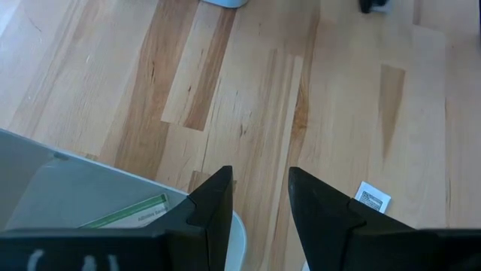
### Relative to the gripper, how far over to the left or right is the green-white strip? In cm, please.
8.5 left

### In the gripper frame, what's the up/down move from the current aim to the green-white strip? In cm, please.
7.2 down

